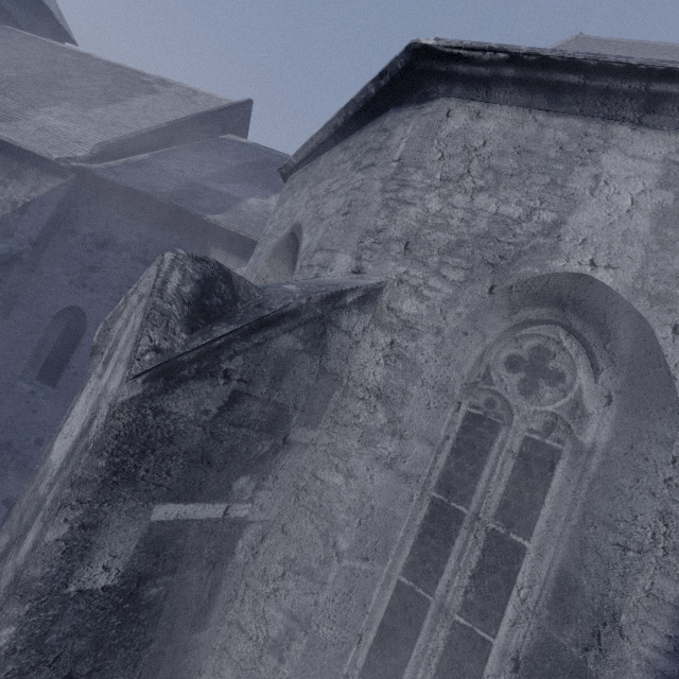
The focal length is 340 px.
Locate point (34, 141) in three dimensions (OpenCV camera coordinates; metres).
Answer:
(-7.51, -4.87, 8.36)

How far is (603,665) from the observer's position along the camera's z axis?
167 cm

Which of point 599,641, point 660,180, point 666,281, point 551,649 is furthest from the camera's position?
point 660,180

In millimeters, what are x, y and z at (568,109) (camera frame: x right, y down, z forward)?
(1585, -1592, 2354)

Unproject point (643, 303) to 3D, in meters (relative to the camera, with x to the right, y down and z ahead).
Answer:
(1.78, -0.21, 1.99)

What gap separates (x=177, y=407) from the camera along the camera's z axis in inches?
60.9

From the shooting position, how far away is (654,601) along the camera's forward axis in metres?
1.68

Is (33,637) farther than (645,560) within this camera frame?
No

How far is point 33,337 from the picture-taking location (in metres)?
8.05

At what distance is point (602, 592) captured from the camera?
1.78 metres

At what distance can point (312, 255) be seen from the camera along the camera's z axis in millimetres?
2918

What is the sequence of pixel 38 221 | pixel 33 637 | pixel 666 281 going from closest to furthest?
1. pixel 33 637
2. pixel 666 281
3. pixel 38 221

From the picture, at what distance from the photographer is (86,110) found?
1031 centimetres

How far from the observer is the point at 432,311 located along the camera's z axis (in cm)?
229

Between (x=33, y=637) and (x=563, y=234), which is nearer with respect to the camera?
(x=33, y=637)

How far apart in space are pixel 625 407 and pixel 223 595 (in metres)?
2.64

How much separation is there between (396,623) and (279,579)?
0.80m

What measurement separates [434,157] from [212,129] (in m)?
12.3

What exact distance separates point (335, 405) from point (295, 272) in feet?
4.42

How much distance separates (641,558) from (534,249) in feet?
5.87

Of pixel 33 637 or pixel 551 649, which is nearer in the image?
pixel 33 637

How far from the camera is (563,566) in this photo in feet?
6.37

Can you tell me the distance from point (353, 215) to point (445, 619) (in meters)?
2.84
